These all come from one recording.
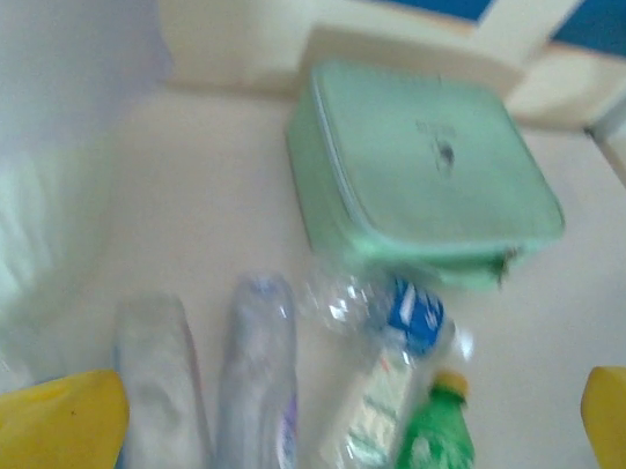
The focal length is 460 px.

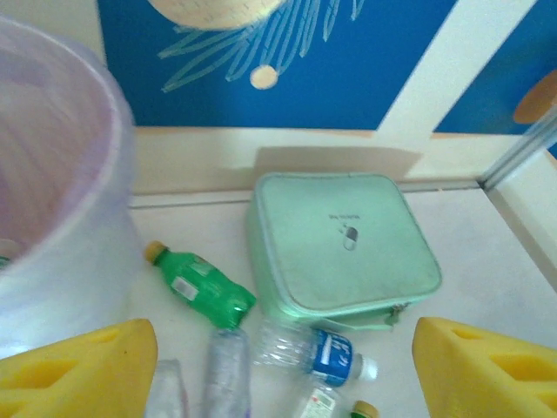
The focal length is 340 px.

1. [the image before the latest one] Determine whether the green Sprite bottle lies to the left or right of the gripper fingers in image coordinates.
right
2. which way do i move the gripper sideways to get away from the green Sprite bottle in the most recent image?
right
